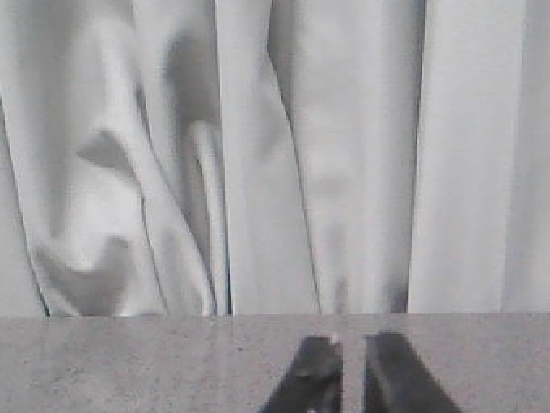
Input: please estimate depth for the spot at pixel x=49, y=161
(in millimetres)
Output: 694 mm
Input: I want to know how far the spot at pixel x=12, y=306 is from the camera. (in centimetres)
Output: 71.6 cm
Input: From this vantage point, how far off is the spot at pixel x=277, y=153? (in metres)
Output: 0.671 m
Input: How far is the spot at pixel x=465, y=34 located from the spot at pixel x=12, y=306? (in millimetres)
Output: 448 mm
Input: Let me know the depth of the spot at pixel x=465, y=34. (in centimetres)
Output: 63.3 cm
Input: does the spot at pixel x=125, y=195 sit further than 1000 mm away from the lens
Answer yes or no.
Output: no
